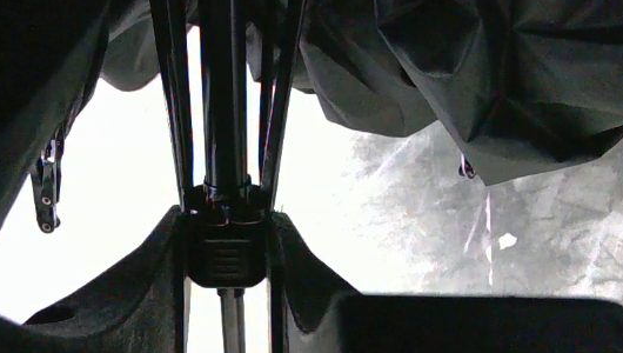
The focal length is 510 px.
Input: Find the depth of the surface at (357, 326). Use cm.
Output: 3.9 centimeters
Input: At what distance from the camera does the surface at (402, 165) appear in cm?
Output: 29.7 centimeters
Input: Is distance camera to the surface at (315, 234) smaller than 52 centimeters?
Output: yes
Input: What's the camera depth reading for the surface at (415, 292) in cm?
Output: 28.1 centimeters
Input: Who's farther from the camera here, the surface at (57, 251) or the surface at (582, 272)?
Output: the surface at (57, 251)
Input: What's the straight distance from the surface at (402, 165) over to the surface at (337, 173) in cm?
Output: 5.5 centimeters
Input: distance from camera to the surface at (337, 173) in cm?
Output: 34.0 centimeters
